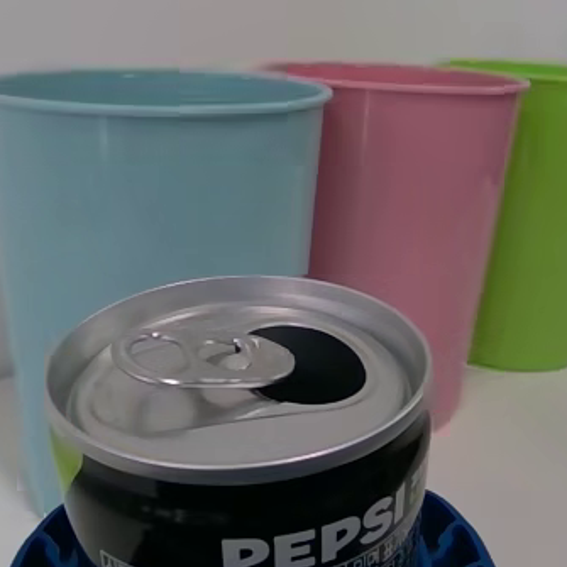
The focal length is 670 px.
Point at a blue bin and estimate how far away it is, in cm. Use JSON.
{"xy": [83, 193], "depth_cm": 25.2}
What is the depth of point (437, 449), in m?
0.422
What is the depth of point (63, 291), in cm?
27.3
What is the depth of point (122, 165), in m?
0.246
